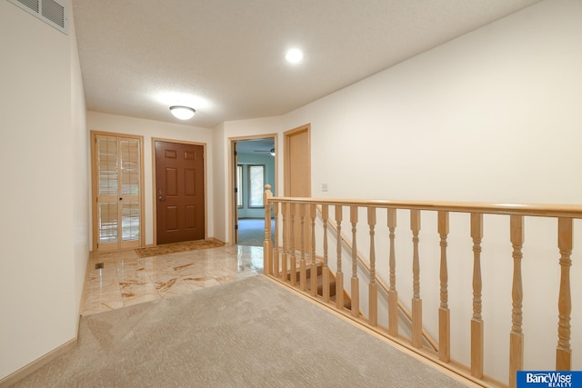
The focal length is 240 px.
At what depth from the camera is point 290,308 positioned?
183 cm

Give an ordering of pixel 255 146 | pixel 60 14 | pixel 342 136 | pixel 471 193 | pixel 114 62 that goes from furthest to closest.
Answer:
pixel 255 146 → pixel 342 136 → pixel 114 62 → pixel 471 193 → pixel 60 14

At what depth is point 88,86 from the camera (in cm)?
306

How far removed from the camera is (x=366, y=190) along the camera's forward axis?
9.80 ft

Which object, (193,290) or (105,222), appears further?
(105,222)

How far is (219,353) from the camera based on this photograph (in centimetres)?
136

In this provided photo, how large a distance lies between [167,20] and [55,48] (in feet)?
2.67

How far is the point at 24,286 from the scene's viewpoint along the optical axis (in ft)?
4.22

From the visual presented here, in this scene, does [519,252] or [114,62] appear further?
[114,62]

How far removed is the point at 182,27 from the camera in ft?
6.57

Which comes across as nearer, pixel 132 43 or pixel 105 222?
pixel 132 43

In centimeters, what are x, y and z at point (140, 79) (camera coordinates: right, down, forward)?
(-179, -137, 289)

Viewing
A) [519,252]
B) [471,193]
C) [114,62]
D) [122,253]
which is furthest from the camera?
[122,253]

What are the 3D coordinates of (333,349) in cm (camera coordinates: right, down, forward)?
(24, 87, 135)

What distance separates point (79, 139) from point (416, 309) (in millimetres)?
3042

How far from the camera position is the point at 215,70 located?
107 inches

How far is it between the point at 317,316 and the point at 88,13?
9.25ft

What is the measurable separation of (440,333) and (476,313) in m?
0.22

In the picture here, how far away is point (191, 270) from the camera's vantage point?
3129 mm

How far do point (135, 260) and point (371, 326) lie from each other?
11.6ft

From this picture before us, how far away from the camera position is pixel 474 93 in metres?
2.08

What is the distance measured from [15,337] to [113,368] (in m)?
0.52

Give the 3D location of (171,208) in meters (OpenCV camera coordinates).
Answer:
(-2.33, 0.28, 4.72)
